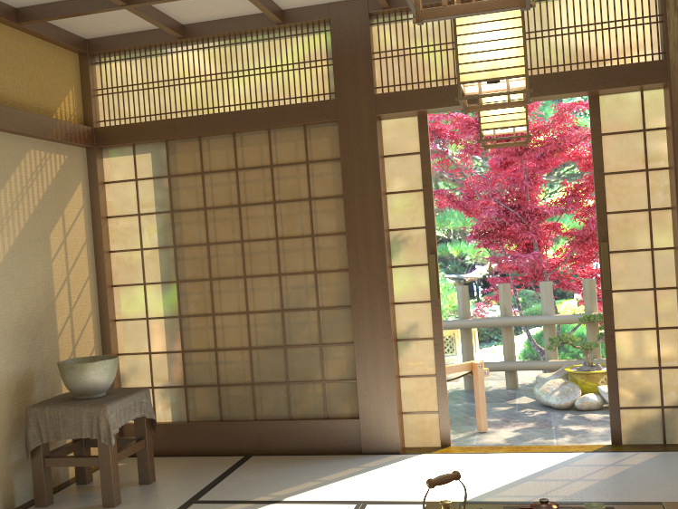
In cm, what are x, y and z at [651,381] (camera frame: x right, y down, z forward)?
(198, 81, 509)

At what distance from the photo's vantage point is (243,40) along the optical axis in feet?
18.2

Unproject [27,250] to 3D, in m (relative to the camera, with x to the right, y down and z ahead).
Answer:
(-1.94, -0.03, 4.98)

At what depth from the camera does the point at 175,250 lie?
5698 millimetres

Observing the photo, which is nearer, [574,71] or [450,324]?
[574,71]

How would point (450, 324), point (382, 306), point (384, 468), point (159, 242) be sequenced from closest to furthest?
1. point (384, 468)
2. point (382, 306)
3. point (159, 242)
4. point (450, 324)

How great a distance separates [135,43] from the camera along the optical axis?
564 centimetres

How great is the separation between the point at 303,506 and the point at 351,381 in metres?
1.26

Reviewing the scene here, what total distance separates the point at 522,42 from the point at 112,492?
3.39m

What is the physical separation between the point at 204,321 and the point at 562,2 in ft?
10.4

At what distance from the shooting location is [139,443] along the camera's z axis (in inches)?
192

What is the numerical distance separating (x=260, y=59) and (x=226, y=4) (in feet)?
1.52

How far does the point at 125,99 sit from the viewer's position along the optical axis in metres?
5.76

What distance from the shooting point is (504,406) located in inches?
276

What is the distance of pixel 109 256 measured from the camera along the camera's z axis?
19.1 ft

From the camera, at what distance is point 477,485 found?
175 inches

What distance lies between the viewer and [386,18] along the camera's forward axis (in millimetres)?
5316

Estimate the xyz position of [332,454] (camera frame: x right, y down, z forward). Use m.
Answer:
(-0.04, 1.35, 5.40)

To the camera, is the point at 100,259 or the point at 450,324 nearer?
the point at 100,259

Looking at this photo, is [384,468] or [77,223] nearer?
[384,468]

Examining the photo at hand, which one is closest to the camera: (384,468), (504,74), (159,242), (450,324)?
(504,74)

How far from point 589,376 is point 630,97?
2.76m

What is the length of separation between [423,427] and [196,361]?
1.65 meters
